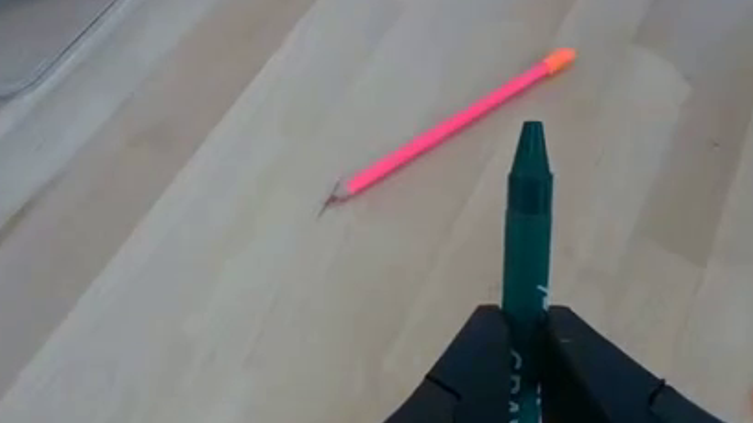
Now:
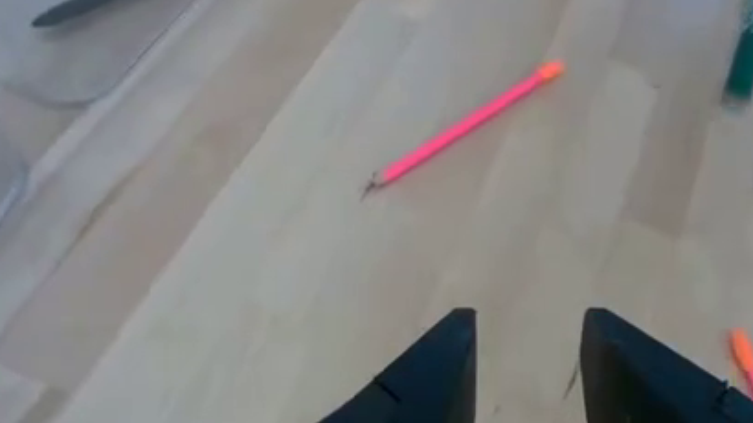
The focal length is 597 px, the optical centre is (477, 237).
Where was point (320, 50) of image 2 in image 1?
[285, 35]
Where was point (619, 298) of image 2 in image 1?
[625, 341]
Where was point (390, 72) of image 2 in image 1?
[366, 61]
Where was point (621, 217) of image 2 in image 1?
[634, 240]
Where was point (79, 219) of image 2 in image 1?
out of view
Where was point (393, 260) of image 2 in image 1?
[353, 289]
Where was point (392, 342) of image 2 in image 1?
[344, 390]
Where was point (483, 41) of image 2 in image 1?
[481, 24]
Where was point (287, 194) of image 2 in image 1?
[233, 207]
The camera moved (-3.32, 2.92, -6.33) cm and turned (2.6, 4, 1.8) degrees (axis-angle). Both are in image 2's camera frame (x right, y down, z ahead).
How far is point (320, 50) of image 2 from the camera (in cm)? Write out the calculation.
In image 1: (285, 35)
Lens distortion: small
Corrected for the turn = (285, 35) rotated by (-2.6, -4, -1.8) degrees = (235, 67)
Shift in x = 235 - 320 = -85 px
Pixels from centre = 235 - 477 = -242 px
Depth = (focal length * move right - pixels from centre * move ahead) / shift = (597 * (-3.32) - (-242) * (-6.33)) / (-85) = (-1982.04 - 1531.86) / (-85) = -3513.9 / (-85) = 41.3 cm
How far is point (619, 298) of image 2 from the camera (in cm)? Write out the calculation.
In image 1: (625, 341)
Lens distortion: small
Corrected for the turn = (625, 341) rotated by (-2.6, -4, -1.8) degrees = (586, 363)
Shift in y = 363 - 298 = 65 px
Pixels from centre = 363 - 237 = 126 px
Depth = (focal length * move down - pixels from centre * move ahead) / shift = (597 * 2.92 - 126 * (-6.33)) / 65 = (1743.24 - (-797.58)) / 65 = 2540.82 / 65 = 39.1 cm
